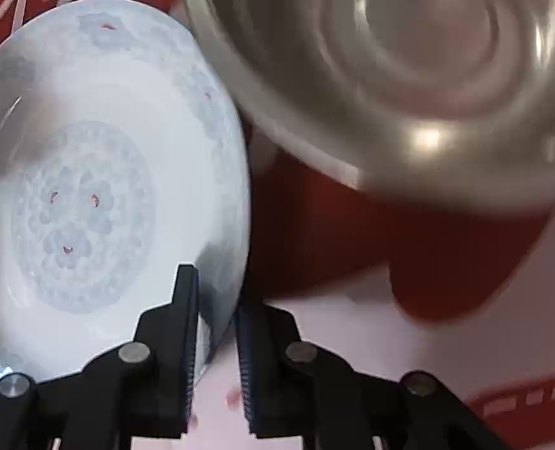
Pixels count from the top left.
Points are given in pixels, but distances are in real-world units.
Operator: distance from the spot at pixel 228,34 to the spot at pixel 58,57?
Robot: Looks like 93 millimetres.
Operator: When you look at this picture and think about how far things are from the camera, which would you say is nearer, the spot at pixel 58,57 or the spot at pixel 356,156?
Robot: That would be the spot at pixel 356,156.
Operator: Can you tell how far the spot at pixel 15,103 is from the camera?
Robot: The spot at pixel 15,103 sits about 145 millimetres away.
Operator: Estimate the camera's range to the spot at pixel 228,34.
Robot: 90 millimetres.
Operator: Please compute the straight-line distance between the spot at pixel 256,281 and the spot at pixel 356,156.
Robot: About 69 millimetres apart.
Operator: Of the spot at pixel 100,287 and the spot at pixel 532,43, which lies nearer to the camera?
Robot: That would be the spot at pixel 532,43.
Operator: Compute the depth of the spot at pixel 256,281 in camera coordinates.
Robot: The spot at pixel 256,281 sits about 136 millimetres away.
